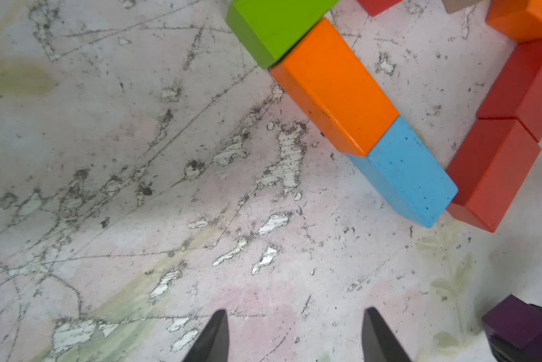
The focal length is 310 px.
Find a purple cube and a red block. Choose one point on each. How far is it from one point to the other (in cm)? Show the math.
Purple cube: at (514, 321), depth ≈ 20.4 cm
Red block: at (536, 79), depth ≈ 18.9 cm
Gap in the image plane ≈ 14.5 cm
Depth gap = 20.4 - 18.9 = 1.5 cm
Straight-line distance = sqrt(gap in the image plane^2 + depth gap^2) = sqrt(14.5^2 + 1.5^2) = 14.6 cm
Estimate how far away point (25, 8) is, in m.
0.134
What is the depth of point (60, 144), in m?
0.142
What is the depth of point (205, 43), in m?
0.157
